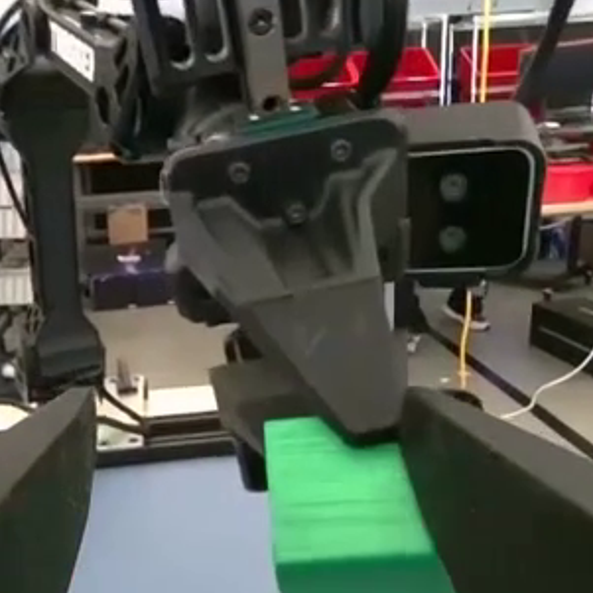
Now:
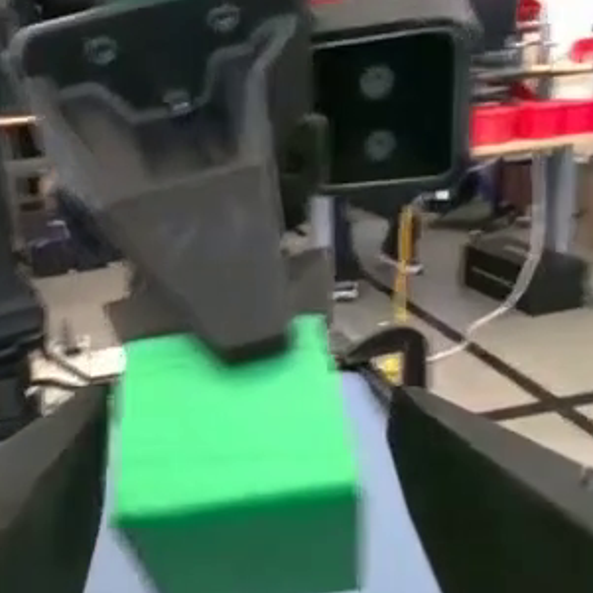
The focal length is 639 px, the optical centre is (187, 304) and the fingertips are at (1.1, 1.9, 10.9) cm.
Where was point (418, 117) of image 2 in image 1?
[491, 218]
